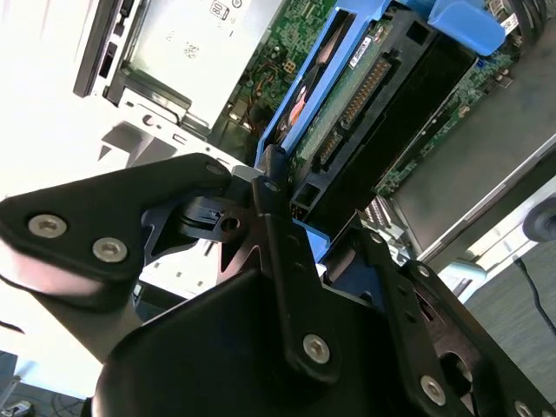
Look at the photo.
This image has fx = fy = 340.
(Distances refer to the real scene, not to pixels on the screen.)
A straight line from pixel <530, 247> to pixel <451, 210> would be 302 millimetres long.
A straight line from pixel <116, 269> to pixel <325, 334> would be 43 millimetres long.
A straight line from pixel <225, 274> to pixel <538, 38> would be 427 millimetres long.
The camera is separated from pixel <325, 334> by 70 millimetres.
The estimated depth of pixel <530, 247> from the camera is 535 millimetres.
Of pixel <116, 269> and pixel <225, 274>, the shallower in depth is pixel <116, 269>.
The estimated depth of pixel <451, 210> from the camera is 342 millimetres.
